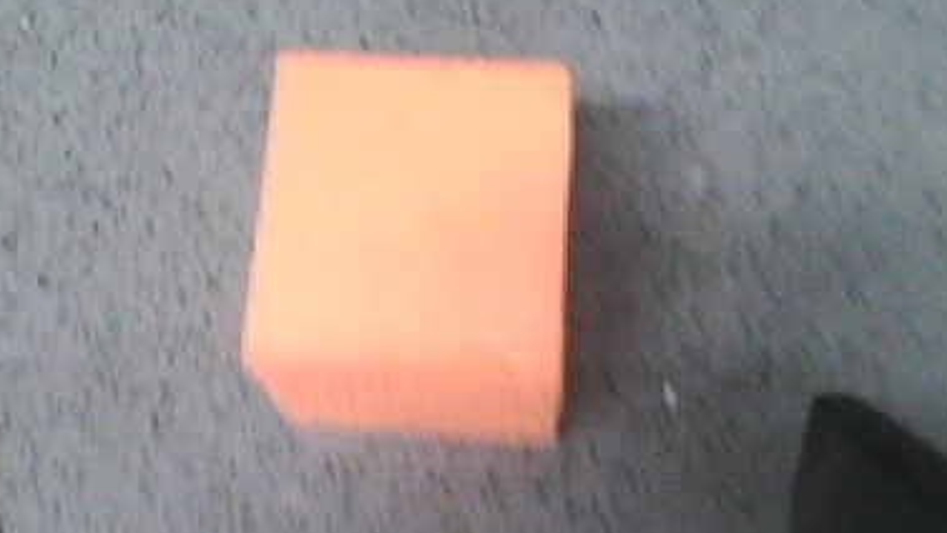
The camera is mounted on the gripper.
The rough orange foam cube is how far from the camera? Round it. about 0.23 meters
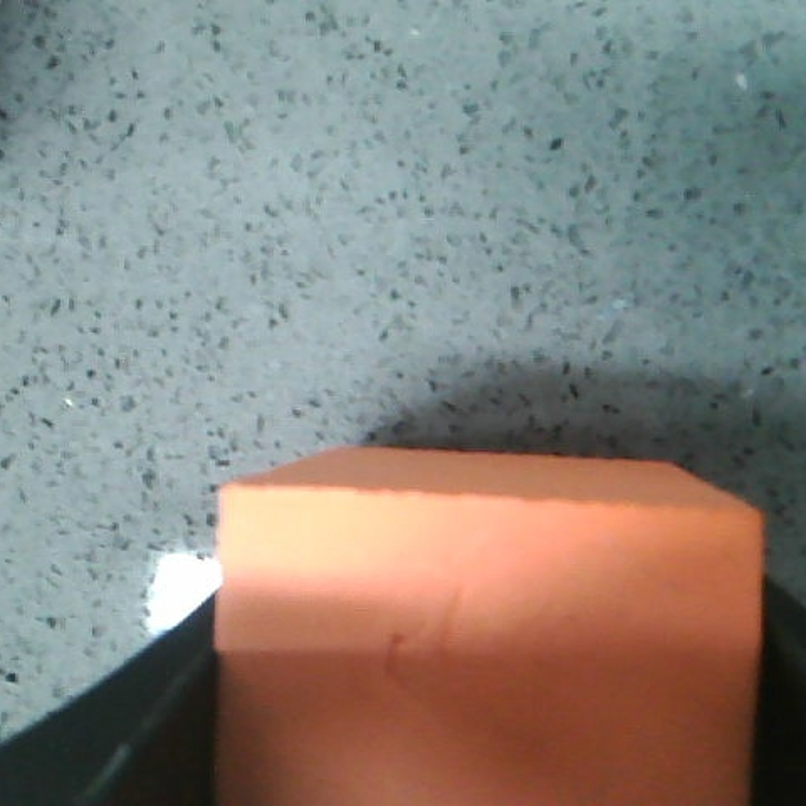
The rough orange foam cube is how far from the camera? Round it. about 0.08 meters
